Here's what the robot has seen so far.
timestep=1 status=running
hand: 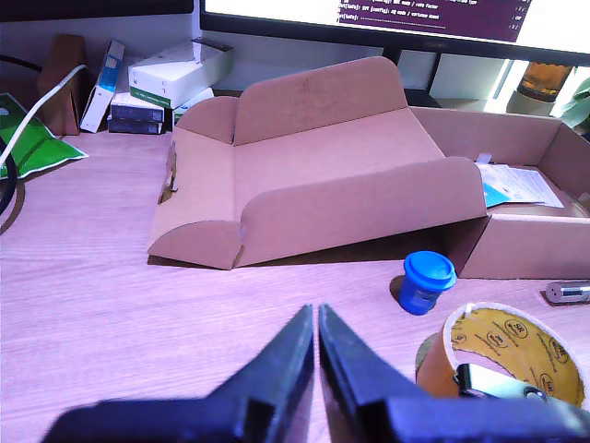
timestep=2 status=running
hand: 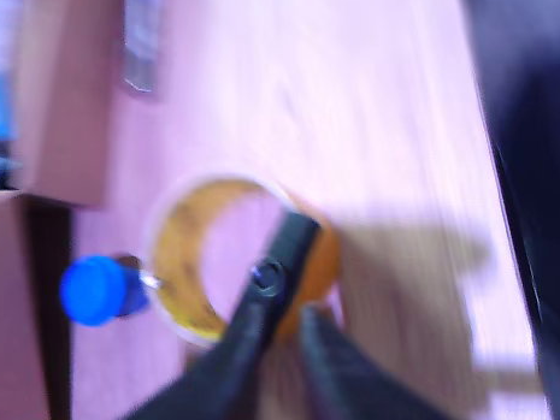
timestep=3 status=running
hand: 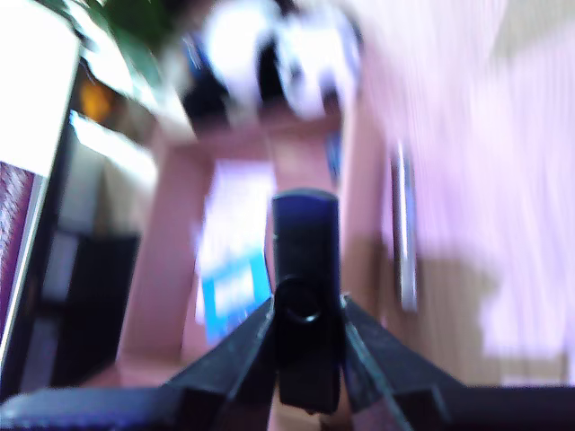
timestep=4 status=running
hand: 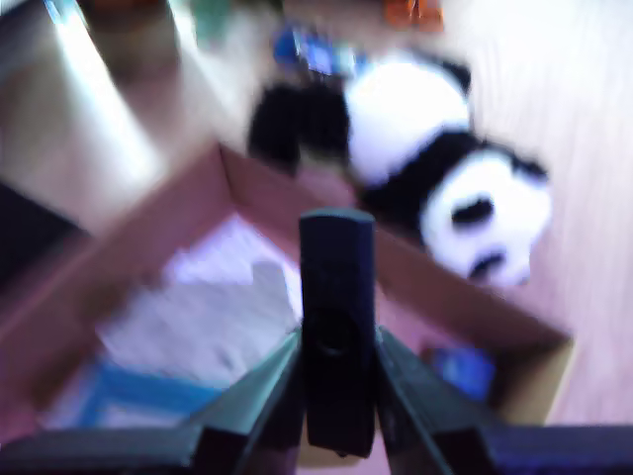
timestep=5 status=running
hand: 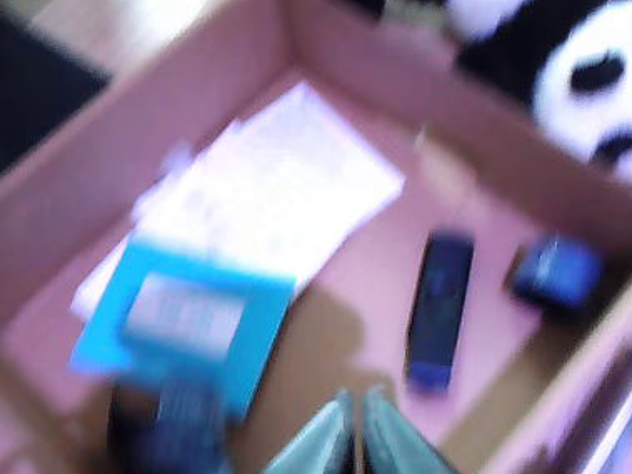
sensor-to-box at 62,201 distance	12.0 inches
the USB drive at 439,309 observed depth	11.7 inches
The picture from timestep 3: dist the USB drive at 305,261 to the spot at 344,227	6.0 inches
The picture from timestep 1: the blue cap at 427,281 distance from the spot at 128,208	10.4 inches
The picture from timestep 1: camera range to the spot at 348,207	11.7 inches
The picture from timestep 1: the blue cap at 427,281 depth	11.6 inches
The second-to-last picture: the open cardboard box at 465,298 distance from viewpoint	8.4 inches
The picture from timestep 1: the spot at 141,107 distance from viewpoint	18.1 inches
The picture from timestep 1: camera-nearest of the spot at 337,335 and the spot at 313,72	the spot at 337,335
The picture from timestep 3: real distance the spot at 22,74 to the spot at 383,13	13.2 inches
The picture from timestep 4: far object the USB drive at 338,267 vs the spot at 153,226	the spot at 153,226
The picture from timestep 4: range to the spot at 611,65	15.0 inches
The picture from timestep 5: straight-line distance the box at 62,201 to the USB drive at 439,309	6.2 inches
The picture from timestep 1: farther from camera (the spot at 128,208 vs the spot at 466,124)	the spot at 466,124
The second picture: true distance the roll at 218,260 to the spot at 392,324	3.9 inches
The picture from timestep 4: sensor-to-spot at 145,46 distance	13.4 inches
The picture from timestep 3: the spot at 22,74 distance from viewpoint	14.7 inches
